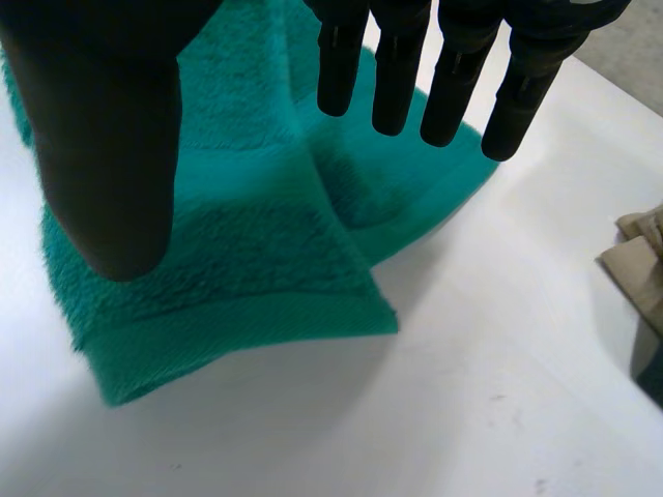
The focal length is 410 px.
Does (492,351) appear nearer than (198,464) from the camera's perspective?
No

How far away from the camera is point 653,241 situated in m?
0.248

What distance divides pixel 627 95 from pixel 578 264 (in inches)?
17.33

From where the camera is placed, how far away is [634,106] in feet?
1.723

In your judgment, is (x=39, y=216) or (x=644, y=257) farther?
(x=644, y=257)

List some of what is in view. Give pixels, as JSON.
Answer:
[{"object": "towel", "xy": [260, 239]}]

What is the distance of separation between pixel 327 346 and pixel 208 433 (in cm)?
5.3

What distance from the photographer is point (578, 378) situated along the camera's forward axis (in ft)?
0.641

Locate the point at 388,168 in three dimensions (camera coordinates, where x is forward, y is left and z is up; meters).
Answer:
(0.239, -0.036, 0.045)

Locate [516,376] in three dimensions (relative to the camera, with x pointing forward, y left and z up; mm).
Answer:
(184, -85, -60)

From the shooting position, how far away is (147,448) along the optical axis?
5.02 inches

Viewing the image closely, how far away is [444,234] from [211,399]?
148 mm

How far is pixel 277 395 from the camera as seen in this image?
0.146 metres

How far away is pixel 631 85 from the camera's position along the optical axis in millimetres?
549

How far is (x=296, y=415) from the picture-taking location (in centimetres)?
14.4

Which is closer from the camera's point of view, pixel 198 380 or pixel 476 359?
pixel 198 380

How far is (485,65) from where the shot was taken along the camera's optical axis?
0.406 metres

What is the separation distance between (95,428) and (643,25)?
0.699 meters
